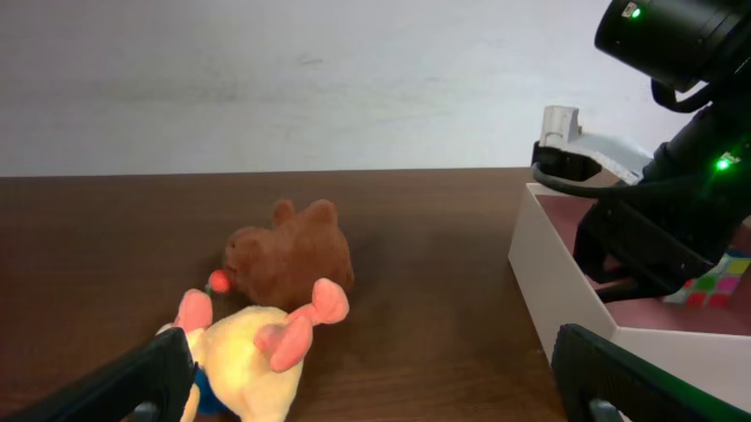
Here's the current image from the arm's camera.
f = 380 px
Would you disagree or agree that, from the camera's view, the brown plush is not on the gripper's right?
agree
To set a cup down as far from the multicoloured puzzle cube at <708, 291> as possible, which side of the image should it go on, left or right?
left
Which gripper side, left or right, should face the brown plush for a sideways push, as the camera sees it?
left
Which way, right or left, should a helper shove the multicoloured puzzle cube at <708, 291>, as seen by the camera, so the gap between it and the gripper grows?
right
